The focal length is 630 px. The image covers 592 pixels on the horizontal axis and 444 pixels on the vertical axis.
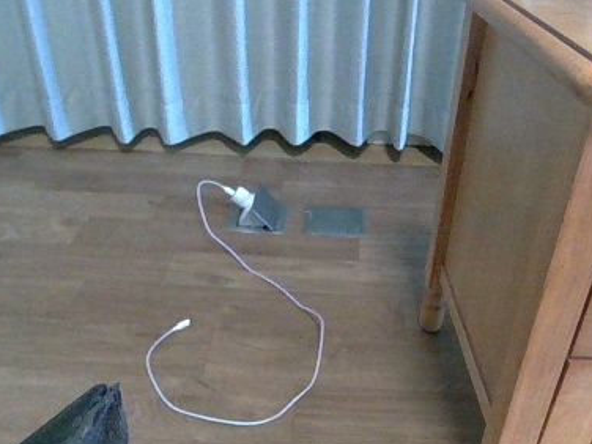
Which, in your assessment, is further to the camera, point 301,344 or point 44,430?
point 301,344

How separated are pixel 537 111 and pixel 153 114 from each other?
122.4 centimetres

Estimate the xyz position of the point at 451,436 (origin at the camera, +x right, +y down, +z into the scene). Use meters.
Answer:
(0.202, 0.279, 0.787)

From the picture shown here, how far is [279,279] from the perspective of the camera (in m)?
1.118

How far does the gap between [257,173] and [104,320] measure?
62.6cm

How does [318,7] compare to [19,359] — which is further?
[318,7]

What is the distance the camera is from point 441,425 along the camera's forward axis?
0.805m

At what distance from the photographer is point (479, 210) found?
71.6 centimetres

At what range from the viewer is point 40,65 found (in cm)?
150.9

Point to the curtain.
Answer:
(123, 8)

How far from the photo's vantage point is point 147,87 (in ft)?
5.128

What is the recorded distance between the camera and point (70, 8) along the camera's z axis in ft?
4.832

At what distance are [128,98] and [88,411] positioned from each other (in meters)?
1.572

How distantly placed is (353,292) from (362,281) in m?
0.044

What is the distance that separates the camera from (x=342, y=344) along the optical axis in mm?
959

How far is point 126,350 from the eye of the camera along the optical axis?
3.100ft

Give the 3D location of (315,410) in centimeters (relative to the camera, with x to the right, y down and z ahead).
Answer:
(2.7, 25.7, 83.6)

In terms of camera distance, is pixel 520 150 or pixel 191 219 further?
pixel 191 219
